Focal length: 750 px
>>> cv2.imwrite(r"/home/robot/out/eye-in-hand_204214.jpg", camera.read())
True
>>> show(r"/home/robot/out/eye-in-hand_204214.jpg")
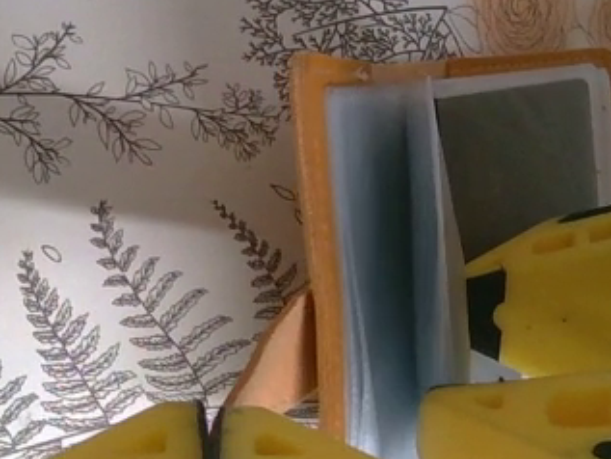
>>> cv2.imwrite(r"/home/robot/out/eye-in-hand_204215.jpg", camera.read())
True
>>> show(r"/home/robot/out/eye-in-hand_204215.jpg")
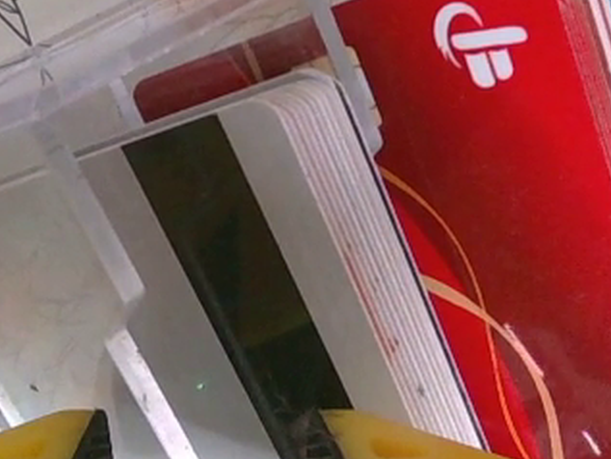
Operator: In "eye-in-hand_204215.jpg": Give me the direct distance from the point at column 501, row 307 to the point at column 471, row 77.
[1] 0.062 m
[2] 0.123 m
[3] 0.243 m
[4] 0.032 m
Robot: 4
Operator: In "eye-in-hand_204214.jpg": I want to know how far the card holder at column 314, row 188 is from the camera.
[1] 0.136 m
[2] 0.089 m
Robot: 1
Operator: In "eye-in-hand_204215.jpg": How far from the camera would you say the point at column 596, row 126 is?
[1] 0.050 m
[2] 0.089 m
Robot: 2
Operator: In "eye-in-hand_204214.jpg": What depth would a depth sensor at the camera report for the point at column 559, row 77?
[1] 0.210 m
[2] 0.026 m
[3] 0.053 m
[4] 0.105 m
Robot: 1
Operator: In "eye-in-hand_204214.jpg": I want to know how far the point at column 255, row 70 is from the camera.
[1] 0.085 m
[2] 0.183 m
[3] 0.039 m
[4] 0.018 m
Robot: 2
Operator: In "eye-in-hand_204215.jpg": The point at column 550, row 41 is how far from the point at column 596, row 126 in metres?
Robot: 0.012 m
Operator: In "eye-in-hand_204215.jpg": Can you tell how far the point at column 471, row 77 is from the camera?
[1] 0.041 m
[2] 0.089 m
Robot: 2
